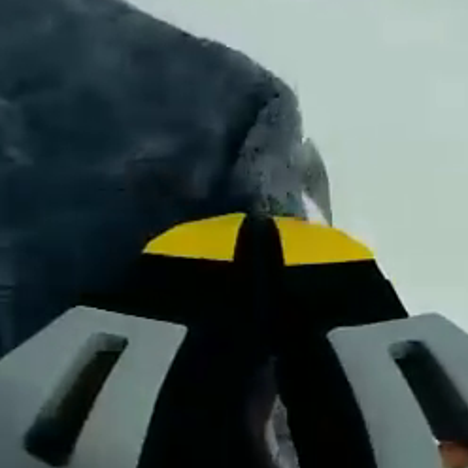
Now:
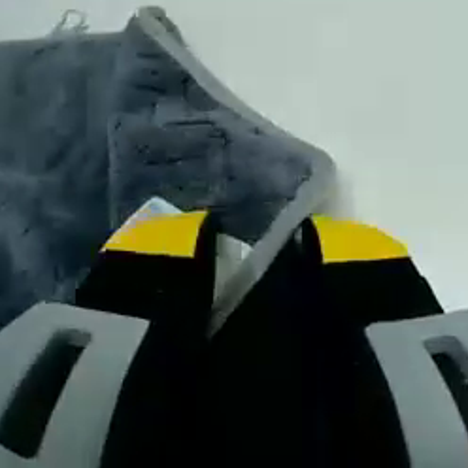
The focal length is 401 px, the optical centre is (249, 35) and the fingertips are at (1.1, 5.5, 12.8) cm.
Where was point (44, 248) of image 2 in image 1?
out of view
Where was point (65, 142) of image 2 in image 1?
[37, 78]
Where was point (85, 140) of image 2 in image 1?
[59, 91]
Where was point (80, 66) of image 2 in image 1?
[74, 9]
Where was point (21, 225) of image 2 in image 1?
out of view
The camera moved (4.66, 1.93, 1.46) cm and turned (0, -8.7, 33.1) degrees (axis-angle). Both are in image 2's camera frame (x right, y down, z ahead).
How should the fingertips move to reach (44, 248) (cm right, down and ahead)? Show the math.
Same point in image 1: out of view, so can't triangulate
Depth ~ 14.8 cm
Right of the camera ~ -9.5 cm
Down from the camera ~ 9.9 cm
From the fingertips = (right, down, depth) - fingertips = (-9.5, 9.9, 14.8) - (1.1, 5.5, 12.8) = (-10.6, 4.4, 2.0) cm
Would closing now pinch that exact spot? no
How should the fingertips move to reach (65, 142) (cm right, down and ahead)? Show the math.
Same point in image 1: (37, 78)
Lens distortion: large, but it has little effect on this depth
Without the rotation = (37, 78) rotated by (0, 8.7, -33.1) degrees = (160, 162)
Disparity in x = 160 - 65 = 95 px
Pixels from centre = 160 - 249 = -89 px
Depth = (focal length * move right - pixels from centre * move ahead) / disparity = (401 * 4.66 - (-89) * 1.46) / 95 = (1868.66 - (-129.94)) / 95 = 1998.6 / 95 = 21.0 cm
Right of the camera ~ -10.7 cm
Down from the camera ~ 6.3 cm
From the fingertips = (right, down, depth) - fingertips = (-10.7, 6.3, 21.0) - (1.1, 5.5, 12.8) = (-11.8, 0.8, 8.2) cm
Would closing now pinch that exact spot? no
